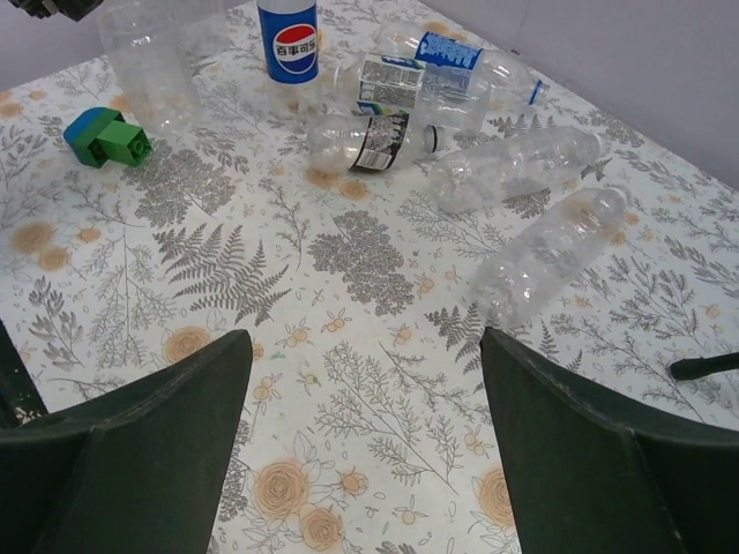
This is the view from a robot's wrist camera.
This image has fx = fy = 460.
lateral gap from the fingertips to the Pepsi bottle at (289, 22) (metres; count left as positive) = +0.08
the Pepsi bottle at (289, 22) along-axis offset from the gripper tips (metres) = 0.40
